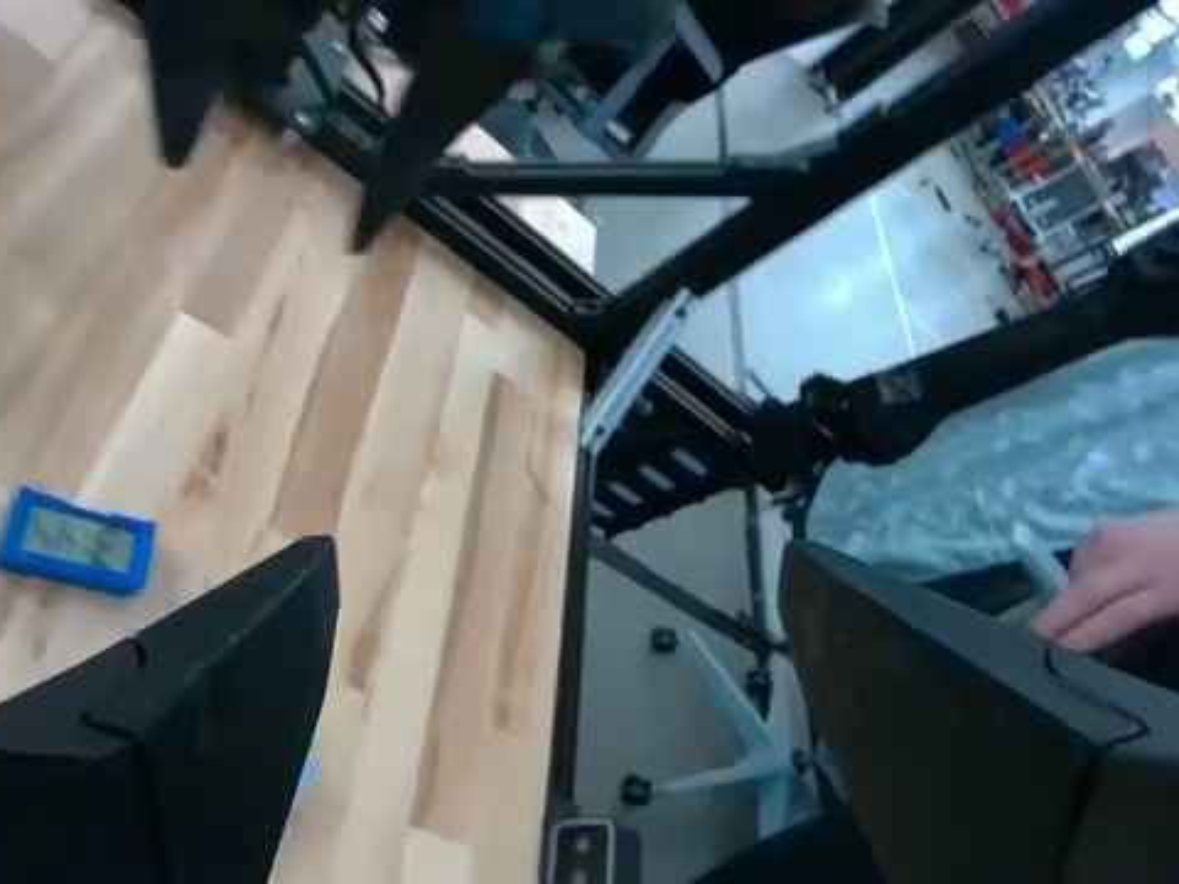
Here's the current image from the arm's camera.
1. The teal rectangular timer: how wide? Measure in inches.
1.4 inches
